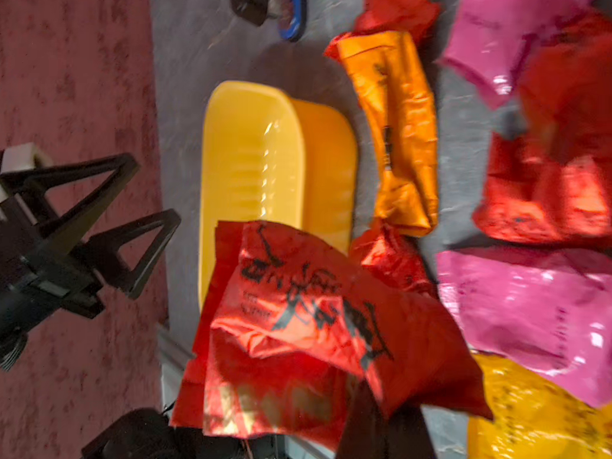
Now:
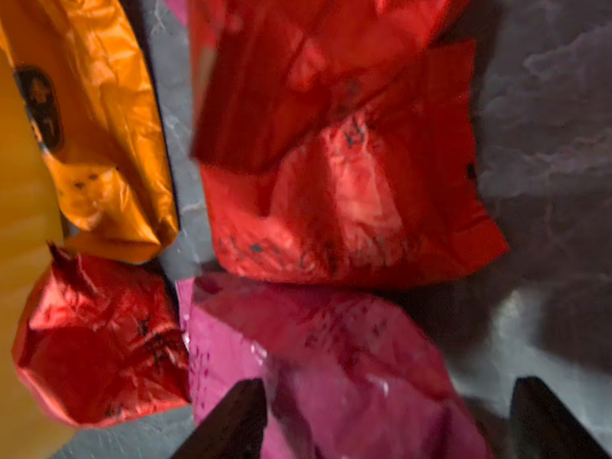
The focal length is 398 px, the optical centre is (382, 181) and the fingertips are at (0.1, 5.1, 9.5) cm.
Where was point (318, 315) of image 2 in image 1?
[555, 253]
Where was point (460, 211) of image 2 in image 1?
out of view
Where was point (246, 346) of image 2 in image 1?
[512, 267]
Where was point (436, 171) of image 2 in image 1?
out of view
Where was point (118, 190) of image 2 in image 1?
[410, 195]
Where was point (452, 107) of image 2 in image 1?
out of view
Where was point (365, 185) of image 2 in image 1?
[585, 190]
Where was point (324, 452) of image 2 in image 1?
[567, 304]
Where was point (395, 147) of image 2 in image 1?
[605, 172]
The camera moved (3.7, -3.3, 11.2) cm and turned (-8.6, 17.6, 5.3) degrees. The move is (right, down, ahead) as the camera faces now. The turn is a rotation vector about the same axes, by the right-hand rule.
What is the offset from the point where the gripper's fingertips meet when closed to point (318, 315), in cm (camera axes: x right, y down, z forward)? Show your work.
In image 1: (555, 253)
Lens distortion: small
Without the rotation = (555, 253) rotated by (8.6, -17.6, -5.3) degrees = (424, 180)
Disparity in y = 180 - 315 = -135 px
Pixels from centre = 180 - 181 = -1 px
Depth = (focal length · move down - pixels from centre · move ahead) / disparity = (398 · (-3.3) - (-1) · 11.2) / (-135) = (-1313.4 - (-11.2)) / (-135) = -1302.2 / (-135) = 9.6 cm
Right of the camera ≈ -1.6 cm
Down from the camera ≈ 3.0 cm
From the fingertips = (right, down, depth) - fingertips = (-1.6, 3.0, 9.6) - (0.1, 5.1, 9.5) = (-1.7, -2.1, 0.1) cm
Between the fingers? maybe
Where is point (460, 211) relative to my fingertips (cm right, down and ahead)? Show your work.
In image 1: out of view, so can't triangulate
Estimated depth ≈ 10.2 cm
Right of the camera = (x - centre x) · depth / focal length = (460 - 382) · 10.2 / 398 = 2.0 cm
Down from the camera = (y - centre y) · depth / focal length = (211 - 181) · 10.2 / 398 = 0.8 cm
From the fingertips = (right, down, depth) - fingertips = (2.0, 0.8, 10.2) - (0.1, 5.1, 9.5) = (1.9, -4.3, 0.7) cm
Between the fingers? no
